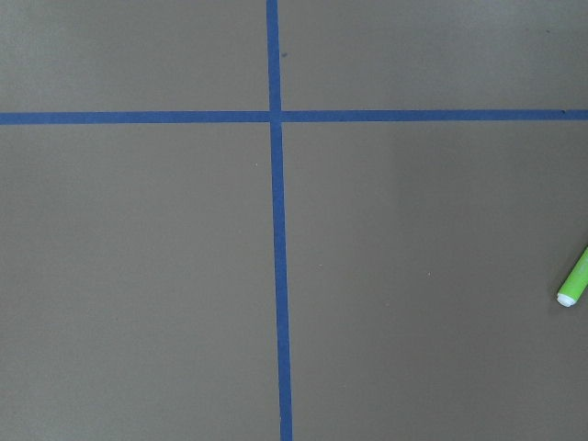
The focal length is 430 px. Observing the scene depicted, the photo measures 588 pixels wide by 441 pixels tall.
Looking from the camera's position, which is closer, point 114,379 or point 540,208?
point 114,379

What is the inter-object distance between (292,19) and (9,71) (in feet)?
0.804

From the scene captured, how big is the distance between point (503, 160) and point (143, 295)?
1.113ft

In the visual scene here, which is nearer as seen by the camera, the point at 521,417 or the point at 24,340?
the point at 24,340

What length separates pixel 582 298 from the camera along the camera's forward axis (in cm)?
38.8

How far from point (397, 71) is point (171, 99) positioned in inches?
7.97

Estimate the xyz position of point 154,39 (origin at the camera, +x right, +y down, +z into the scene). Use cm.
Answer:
(-12.0, -15.8, 36.9)

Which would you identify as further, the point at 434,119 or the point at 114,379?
the point at 434,119

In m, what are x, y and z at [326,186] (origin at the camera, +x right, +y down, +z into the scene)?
(0.029, -0.031, 0.374)

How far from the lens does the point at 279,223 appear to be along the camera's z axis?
0.369 metres

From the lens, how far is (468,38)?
0.394 m

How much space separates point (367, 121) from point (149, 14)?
0.694 feet

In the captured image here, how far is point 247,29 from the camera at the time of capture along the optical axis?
0.376 meters

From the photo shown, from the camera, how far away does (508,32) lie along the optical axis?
398 mm

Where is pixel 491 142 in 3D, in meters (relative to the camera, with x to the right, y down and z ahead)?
(0.181, -0.073, 0.390)

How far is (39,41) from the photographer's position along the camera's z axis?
1.182 ft

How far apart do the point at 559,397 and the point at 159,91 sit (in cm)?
44.6

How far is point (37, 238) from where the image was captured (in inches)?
13.81

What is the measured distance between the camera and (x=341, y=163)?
1.235 ft

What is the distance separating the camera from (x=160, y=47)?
36.9cm

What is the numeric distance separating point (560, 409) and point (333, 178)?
29.0cm
